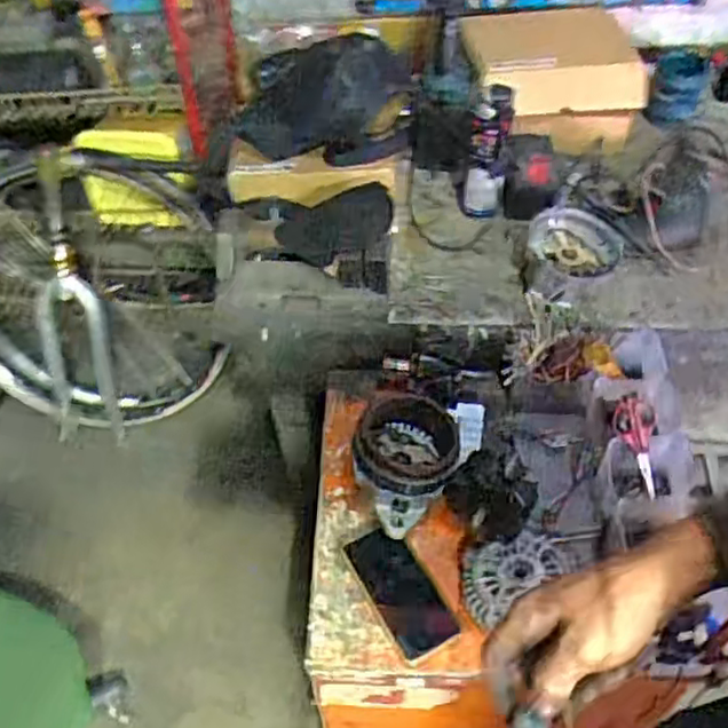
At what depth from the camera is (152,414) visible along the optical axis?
178.6 cm

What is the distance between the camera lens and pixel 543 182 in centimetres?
124.7

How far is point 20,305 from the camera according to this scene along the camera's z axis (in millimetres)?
1824

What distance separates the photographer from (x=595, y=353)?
1.042 m

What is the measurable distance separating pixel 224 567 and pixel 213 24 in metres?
1.066

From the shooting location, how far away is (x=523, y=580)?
89.7 centimetres

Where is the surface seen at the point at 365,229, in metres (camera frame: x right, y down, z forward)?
(0.003, -0.208, 1.182)

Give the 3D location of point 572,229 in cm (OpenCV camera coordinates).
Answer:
(32.7, -21.0, 119.6)

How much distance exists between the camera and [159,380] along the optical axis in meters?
1.805

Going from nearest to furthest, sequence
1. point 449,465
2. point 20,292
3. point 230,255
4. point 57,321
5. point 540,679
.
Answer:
point 540,679
point 449,465
point 230,255
point 57,321
point 20,292

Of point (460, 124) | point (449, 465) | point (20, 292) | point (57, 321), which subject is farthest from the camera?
point (20, 292)

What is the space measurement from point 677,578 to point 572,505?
21.62 inches

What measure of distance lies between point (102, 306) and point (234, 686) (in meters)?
0.774

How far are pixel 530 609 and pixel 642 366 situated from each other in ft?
2.340

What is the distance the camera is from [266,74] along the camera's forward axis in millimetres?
1220

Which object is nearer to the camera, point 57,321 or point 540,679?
point 540,679

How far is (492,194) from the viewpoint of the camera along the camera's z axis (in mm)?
1220

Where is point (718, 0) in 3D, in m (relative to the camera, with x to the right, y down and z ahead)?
(0.663, -0.681, 1.431)

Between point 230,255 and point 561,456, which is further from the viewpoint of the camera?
point 230,255

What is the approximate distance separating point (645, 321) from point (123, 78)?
1.069 m

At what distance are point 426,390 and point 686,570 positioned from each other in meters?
0.650

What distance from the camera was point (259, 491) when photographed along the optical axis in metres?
1.481

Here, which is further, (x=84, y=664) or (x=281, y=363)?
(x=84, y=664)
